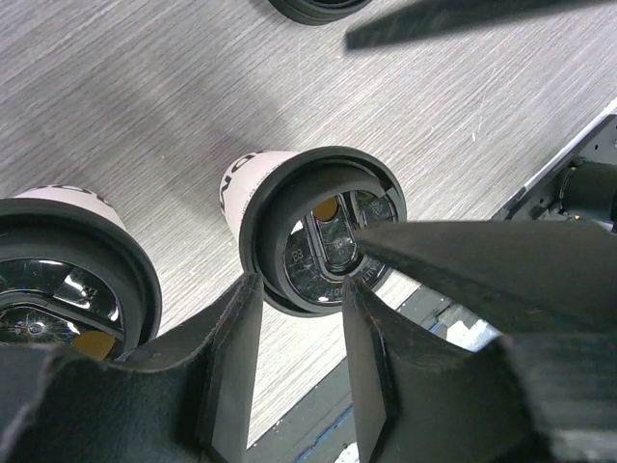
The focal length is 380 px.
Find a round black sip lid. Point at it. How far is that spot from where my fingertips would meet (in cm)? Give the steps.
Where the fingertips would meet: at (300, 280), depth ≈ 14.9 cm
Round black sip lid: at (78, 277), depth ≈ 13.3 cm
Ahead = object depth - fingertip depth = 13.3 - 14.9 = -1.6 cm
Right of the fingertips ≈ -7.8 cm
Down from the fingertips ≈ -0.3 cm
Distance = sqrt(ahead^2 + right^2 + down^2) = sqrt((-1.6)^2 + (-7.8)^2 + (-0.3)^2) = 8.0 cm
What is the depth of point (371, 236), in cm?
12.1
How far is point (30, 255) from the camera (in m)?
0.123
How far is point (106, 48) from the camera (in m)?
0.215
